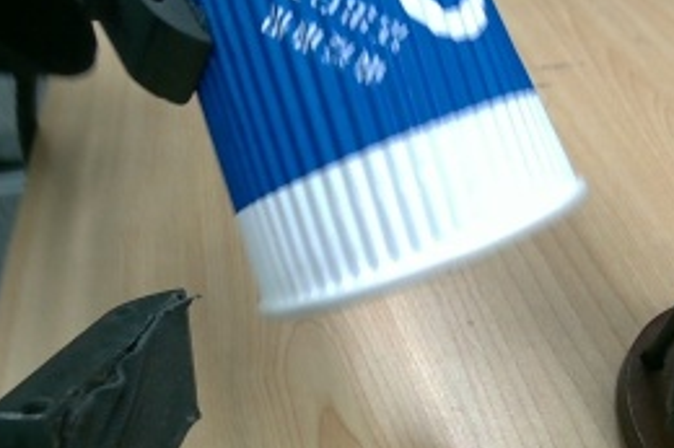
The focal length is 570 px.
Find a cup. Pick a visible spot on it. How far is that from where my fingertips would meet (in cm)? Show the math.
Where the fingertips would meet: at (427, 312), depth ≈ 11.2 cm
Cup: at (379, 135), depth ≈ 9.6 cm
Ahead = object depth - fingertip depth = 9.6 - 11.2 = -1.6 cm
Right of the fingertips ≈ -0.9 cm
Down from the fingertips ≈ -3.1 cm
Total distance = √(ahead² + right² + down²) = √((-1.6)² + (-0.9)² + (-3.1)²) = 3.6 cm
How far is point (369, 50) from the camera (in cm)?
9.5
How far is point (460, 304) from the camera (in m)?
0.238
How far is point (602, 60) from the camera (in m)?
0.369
